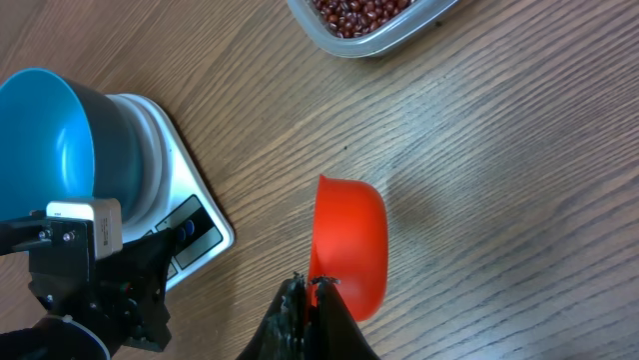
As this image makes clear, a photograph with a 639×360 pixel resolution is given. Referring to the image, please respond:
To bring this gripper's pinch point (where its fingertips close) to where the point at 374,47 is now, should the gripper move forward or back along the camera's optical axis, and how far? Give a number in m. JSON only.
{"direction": "forward", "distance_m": 0.115}

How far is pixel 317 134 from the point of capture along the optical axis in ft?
0.978

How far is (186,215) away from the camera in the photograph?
332 mm

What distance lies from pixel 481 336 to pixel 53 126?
0.461 m

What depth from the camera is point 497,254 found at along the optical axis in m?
0.245

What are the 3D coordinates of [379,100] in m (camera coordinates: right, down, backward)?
(0.054, -0.066, -0.276)

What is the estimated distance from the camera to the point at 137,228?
0.354m

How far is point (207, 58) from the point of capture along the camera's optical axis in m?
0.343

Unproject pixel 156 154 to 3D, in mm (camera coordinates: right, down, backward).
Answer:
(-162, -24, -327)

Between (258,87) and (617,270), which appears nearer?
(617,270)

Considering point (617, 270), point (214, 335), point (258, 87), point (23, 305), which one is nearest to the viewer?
point (617, 270)

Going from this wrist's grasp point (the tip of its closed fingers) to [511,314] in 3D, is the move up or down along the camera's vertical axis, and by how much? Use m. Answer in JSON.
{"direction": "down", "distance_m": 0.068}

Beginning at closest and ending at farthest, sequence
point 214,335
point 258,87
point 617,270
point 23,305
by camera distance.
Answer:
point 617,270 < point 258,87 < point 214,335 < point 23,305

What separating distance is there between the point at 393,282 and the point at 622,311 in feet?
0.499

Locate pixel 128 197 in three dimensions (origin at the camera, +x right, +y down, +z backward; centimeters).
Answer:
(-17.9, 1.8, -30.6)

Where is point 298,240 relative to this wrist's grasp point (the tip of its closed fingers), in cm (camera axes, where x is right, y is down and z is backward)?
(-1.8, 2.4, -21.3)

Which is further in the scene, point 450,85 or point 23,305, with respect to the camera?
point 23,305

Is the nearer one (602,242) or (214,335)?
(602,242)

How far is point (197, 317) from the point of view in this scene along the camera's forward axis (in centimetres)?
35.6

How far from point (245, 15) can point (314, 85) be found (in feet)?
0.356

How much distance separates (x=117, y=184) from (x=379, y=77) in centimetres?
24.8

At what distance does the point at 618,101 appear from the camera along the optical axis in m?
0.216

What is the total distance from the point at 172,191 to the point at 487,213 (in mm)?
295

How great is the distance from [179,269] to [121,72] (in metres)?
0.249

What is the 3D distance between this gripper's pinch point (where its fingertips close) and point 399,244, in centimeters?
19.2

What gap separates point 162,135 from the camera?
33.6cm

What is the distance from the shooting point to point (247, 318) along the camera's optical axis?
1.086 feet
